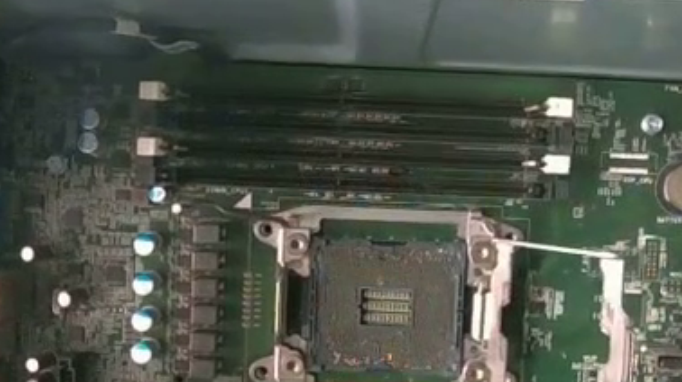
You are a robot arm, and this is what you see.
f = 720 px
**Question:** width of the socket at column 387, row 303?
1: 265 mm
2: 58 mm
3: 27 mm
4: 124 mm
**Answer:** 2

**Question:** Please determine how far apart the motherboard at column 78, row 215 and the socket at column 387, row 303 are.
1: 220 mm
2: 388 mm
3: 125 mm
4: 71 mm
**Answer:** 3

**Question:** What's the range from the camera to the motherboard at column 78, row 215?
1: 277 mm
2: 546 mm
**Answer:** 1

